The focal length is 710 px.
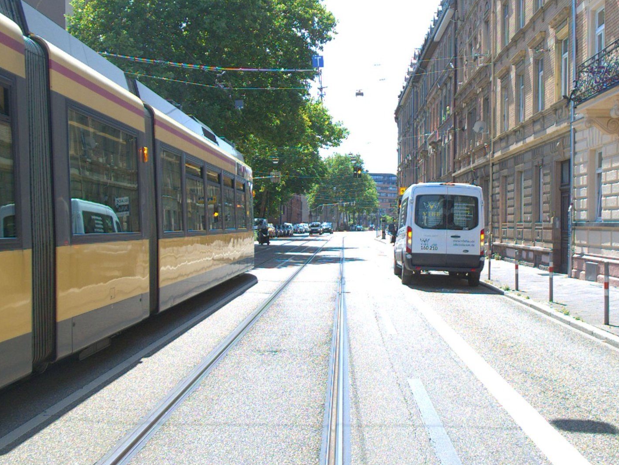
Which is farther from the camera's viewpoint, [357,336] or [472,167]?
[472,167]

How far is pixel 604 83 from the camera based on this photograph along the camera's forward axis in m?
14.9

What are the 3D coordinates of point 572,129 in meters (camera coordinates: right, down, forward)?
(7.51, -2.81, 19.77)

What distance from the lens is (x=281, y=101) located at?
3592 centimetres

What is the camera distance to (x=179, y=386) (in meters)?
6.90

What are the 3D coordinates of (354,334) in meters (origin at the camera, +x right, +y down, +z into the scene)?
(0.64, 1.38, 10.01)

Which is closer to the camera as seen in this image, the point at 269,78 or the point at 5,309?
the point at 5,309

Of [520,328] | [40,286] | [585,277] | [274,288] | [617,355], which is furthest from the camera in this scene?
[585,277]

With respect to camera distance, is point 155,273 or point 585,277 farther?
point 585,277

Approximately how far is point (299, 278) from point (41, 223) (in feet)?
47.5

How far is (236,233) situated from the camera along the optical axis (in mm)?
16432

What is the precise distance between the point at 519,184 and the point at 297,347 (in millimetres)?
19943

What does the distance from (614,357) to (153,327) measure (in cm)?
631

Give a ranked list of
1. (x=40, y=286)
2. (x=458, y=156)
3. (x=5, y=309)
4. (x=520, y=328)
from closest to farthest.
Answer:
1. (x=5, y=309)
2. (x=40, y=286)
3. (x=520, y=328)
4. (x=458, y=156)

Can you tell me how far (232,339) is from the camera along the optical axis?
947cm

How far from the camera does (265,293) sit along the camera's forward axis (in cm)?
1602

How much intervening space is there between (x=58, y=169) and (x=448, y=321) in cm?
680

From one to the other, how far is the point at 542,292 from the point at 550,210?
284 inches

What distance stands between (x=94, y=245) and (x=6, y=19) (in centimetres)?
223

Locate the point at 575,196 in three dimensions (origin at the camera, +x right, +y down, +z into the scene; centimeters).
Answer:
(759, -97, 1981)

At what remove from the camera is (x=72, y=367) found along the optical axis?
24.7ft

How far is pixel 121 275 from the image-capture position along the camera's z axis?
8.00 meters

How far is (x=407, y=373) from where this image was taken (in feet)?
23.9
